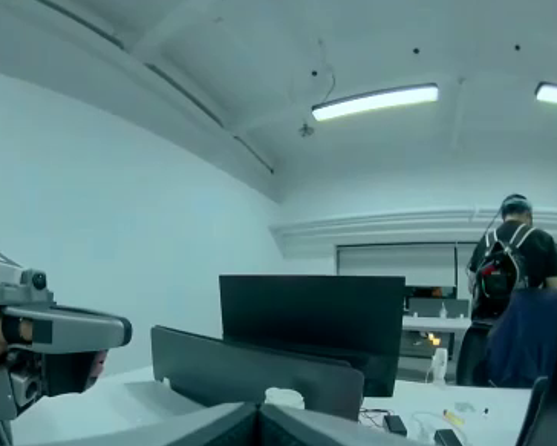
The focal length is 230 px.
For this image, determine the depth of the point at column 423, row 386.
0.75m
The point at column 188, row 242 vs the point at column 230, row 92, which is nearer the lens?
the point at column 188, row 242
How far back from the lens is the point at column 354, row 252?
3.67m
Which sits further from the lens, the point at column 326, row 129 or the point at column 263, row 359?
the point at column 326, row 129
depth of the point at column 285, row 224
3.58m
